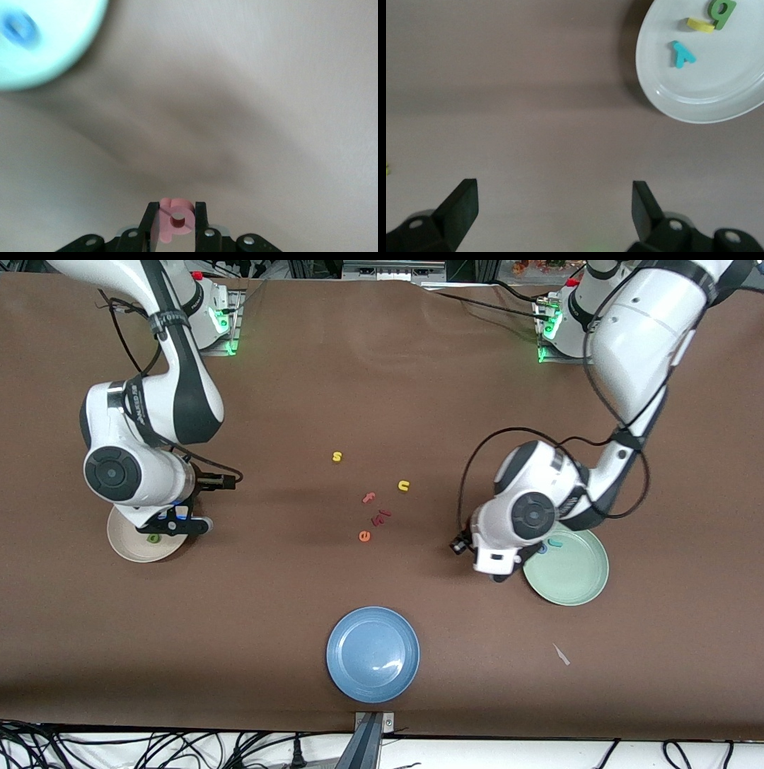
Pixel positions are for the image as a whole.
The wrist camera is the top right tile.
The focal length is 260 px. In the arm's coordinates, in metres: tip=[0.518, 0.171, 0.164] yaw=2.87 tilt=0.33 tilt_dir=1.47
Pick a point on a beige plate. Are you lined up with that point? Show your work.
Beige plate: at (735, 75)
Going straight down, the gripper lands at: (555, 79)
Error right in the picture ~ 0.223 m
Error up in the picture ~ -0.001 m
Picture right, in the arm's axes = (cos(yaw), sin(yaw)) = (cos(2.87), sin(2.87)) = (-0.963, 0.268)
Picture up, in the arm's axes = (-sin(yaw), cos(yaw)) = (-0.268, -0.963)
Move = error right * picture right + error up * picture up = 0.223 * (-0.963, 0.268) + (-0.001) * (-0.268, -0.963) = (-0.214, 0.061) m
Target = tip + move = (0.518, 0.171) + (-0.214, 0.061) = (0.304, 0.232) m
Length of the move = sqrt((-0.214)**2 + 0.061**2) = 0.223 m
Lined up (within 0.02 m)? 0.223 >= 0.02, so no
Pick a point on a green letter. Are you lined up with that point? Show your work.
Green letter: at (722, 12)
Going straight down, the gripper lands at: (555, 79)
Error right in the picture ~ 0.183 m
Error up in the picture ~ 0.077 m
Picture right, in the arm's axes = (cos(yaw), sin(yaw)) = (cos(2.87), sin(2.87)) = (-0.963, 0.268)
Picture up, in the arm's axes = (-sin(yaw), cos(yaw)) = (-0.268, -0.963)
Move = error right * picture right + error up * picture up = 0.183 * (-0.963, 0.268) + 0.077 * (-0.268, -0.963) = (-0.197, -0.025) m
Target = tip + move = (0.518, 0.171) + (-0.197, -0.025) = (0.321, 0.146) m
Length of the move = sqrt((-0.197)**2 + (-0.025)**2) = 0.199 m
Lined up (within 0.02 m)? 0.199 >= 0.02, so no
